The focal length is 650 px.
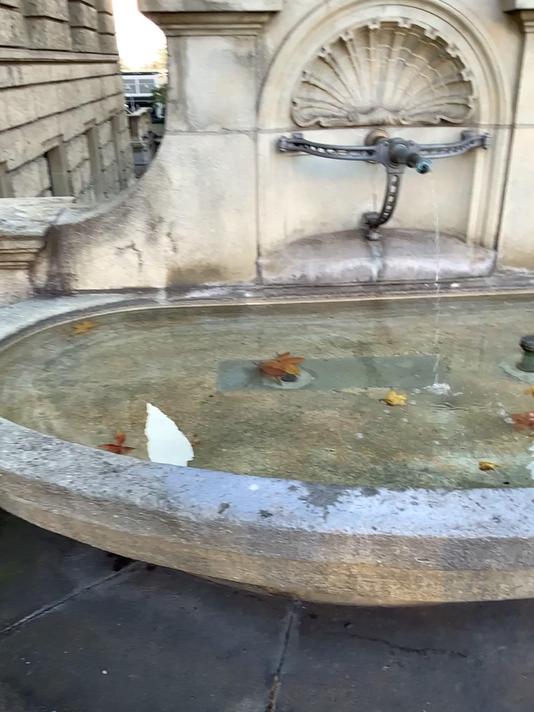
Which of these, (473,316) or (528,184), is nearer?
(528,184)

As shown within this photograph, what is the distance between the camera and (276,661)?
6.10 feet

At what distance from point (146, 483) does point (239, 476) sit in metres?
0.19

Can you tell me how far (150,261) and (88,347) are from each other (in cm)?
39

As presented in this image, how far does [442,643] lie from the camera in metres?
1.91

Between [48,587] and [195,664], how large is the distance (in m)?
0.60

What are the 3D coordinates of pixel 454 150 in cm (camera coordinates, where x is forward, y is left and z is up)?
(227, -65, 71)

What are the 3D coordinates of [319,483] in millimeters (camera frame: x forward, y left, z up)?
(2266, -182, -443)

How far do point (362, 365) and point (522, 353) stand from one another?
65cm

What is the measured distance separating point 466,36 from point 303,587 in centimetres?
188

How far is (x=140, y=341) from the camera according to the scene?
2.48 meters

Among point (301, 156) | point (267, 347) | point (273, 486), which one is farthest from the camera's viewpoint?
point (267, 347)

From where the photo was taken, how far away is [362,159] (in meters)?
2.33

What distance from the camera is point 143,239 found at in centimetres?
241

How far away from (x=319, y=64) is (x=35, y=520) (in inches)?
68.4

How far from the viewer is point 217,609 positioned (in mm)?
2035

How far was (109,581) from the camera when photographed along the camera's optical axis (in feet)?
7.08

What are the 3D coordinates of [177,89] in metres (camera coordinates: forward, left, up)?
(2.21, 0.30, 0.90)

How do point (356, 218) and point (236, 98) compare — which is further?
point (356, 218)

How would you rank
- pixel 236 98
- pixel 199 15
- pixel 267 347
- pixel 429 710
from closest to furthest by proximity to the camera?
1. pixel 429 710
2. pixel 199 15
3. pixel 236 98
4. pixel 267 347

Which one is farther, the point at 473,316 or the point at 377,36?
the point at 473,316

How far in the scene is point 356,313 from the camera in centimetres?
260

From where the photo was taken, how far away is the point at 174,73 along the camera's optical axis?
2197mm
